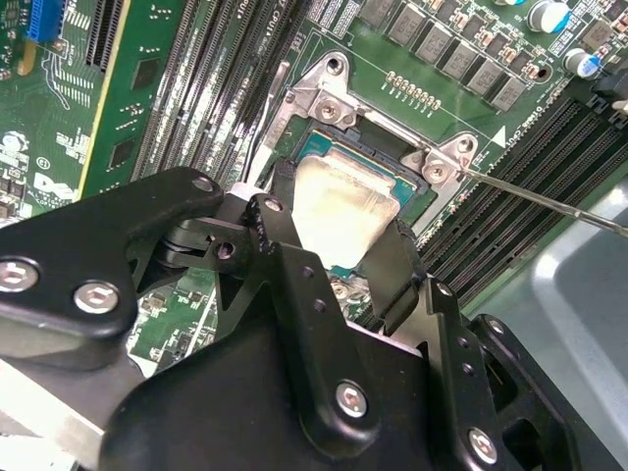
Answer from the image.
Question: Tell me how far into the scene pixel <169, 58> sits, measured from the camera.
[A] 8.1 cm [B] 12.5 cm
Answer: [B]

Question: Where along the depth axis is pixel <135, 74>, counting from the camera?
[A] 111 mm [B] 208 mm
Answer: [A]

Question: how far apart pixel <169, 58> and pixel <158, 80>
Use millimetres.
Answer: 8 mm

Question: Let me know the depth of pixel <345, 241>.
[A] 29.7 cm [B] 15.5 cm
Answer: [B]

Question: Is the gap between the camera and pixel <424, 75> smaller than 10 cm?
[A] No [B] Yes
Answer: [A]

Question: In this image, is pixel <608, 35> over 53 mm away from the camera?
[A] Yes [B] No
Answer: [A]

